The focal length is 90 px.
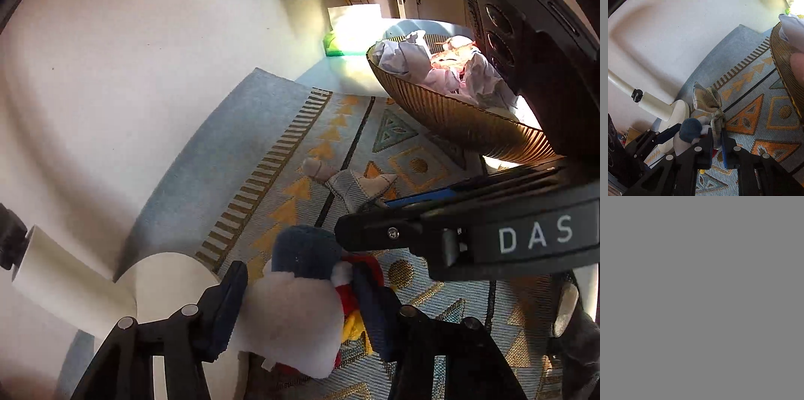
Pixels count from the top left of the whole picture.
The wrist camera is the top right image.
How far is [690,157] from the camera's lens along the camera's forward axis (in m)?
0.06

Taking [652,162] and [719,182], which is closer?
[719,182]

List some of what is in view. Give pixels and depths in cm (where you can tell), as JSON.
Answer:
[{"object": "pen holder", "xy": [631, 132]}, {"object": "plaid fabric bow", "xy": [708, 99], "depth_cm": 10.4}]

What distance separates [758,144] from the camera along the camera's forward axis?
0.273 feet

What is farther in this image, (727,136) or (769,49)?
(769,49)

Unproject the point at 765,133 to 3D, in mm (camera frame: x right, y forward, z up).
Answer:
(68, 85, -40)

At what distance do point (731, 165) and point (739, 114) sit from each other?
79mm

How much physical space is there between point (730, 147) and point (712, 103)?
5.3cm

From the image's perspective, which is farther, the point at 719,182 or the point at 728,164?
the point at 719,182

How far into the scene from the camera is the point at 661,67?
0.24 m

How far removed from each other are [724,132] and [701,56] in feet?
0.71

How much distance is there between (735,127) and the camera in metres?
0.12

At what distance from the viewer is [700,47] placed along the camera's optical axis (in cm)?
22.8

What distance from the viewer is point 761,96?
11.5 centimetres

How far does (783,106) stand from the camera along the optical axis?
0.08 m

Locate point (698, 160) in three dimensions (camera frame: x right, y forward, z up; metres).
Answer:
(-0.008, 0.066, -0.052)

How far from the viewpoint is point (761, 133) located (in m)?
0.09

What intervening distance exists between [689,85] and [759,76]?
192mm
